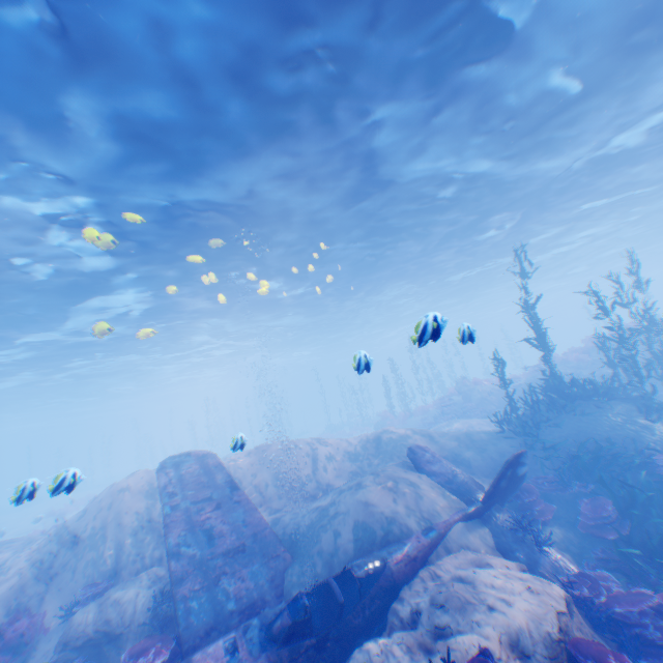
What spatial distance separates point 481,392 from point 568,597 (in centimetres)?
1888

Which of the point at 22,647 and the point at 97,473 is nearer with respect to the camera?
the point at 22,647

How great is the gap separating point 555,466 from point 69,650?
45.8ft

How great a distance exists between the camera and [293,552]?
8328 mm

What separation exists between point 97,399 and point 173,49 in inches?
2411

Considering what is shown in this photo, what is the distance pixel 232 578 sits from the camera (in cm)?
763

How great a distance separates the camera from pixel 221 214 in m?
13.7

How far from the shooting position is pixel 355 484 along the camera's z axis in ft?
30.0

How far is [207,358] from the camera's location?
42844 mm

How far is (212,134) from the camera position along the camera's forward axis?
9.79 meters

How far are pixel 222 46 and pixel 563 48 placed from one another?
31.8 feet

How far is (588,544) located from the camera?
333 inches

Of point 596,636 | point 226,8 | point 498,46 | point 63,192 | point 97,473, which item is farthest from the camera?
point 97,473

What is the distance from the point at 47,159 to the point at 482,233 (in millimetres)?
22563

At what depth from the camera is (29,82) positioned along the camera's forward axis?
7.36 meters

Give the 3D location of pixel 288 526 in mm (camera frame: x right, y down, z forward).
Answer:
(-1214, 5513, 9359)

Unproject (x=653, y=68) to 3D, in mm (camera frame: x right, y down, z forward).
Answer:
(11007, -8986, 11344)

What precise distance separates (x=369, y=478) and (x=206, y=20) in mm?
11402

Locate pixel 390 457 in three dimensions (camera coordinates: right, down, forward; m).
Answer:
(2.18, 4.69, 12.35)

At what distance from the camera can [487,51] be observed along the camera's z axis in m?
9.23

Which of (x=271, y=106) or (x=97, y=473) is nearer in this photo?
(x=271, y=106)

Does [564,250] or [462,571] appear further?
[564,250]

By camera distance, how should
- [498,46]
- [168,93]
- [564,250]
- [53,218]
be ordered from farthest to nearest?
[564,250]
[53,218]
[498,46]
[168,93]
